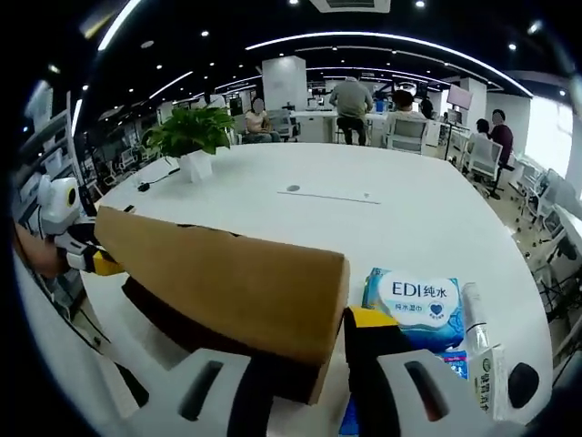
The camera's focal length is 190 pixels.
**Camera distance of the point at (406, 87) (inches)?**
84.5 in.

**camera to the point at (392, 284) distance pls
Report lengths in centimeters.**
19.7 cm.

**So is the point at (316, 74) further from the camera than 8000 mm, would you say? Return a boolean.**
False

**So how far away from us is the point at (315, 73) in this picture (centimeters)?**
469.9 cm.

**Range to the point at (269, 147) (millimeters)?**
997 mm.

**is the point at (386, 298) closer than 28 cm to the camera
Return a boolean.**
True

